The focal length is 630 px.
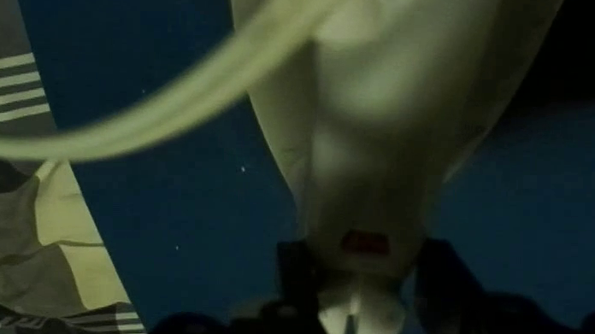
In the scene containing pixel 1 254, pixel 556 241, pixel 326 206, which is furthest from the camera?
pixel 1 254

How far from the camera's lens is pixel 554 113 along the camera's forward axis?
25.9 centimetres

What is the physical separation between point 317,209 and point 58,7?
195 mm

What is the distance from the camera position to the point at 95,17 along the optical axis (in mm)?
288

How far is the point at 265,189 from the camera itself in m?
0.325

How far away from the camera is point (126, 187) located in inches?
13.76

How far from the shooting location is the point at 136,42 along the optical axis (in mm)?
290

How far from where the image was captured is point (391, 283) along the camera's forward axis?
0.546 ft

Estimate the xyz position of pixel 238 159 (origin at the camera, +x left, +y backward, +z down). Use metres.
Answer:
(0.030, -0.317, -0.004)

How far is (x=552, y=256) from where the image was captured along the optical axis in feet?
1.008

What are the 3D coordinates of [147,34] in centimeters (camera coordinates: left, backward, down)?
(6.9, -28.6, -6.0)

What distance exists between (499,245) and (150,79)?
0.187m

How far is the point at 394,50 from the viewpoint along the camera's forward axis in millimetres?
130

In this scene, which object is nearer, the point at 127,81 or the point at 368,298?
the point at 368,298

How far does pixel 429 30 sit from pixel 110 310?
1.304 ft

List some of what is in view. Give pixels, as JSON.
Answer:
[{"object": "white cord", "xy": [130, 139]}]

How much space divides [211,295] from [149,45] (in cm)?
17.4

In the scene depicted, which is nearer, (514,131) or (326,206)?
(326,206)
